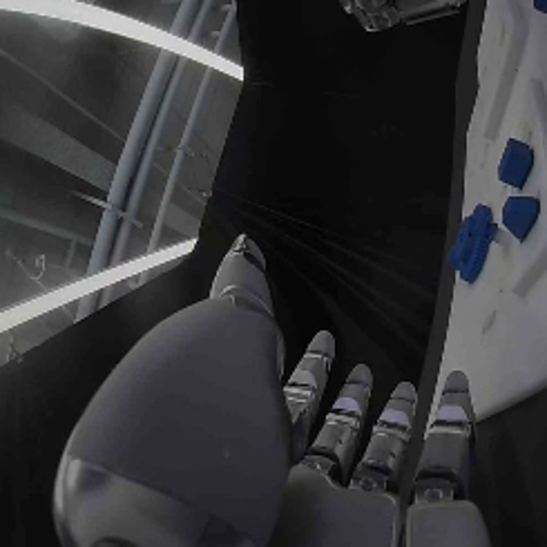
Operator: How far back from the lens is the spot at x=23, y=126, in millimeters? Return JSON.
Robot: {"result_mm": 1526}
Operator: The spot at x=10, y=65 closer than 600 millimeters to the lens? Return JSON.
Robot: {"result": false}
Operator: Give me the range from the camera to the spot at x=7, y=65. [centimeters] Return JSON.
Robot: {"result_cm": 129.8}
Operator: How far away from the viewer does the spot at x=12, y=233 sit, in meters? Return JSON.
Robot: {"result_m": 1.703}
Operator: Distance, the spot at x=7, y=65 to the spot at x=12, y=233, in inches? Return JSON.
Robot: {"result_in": 38.6}
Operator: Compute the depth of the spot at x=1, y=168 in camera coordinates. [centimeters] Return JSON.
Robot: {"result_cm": 148.7}
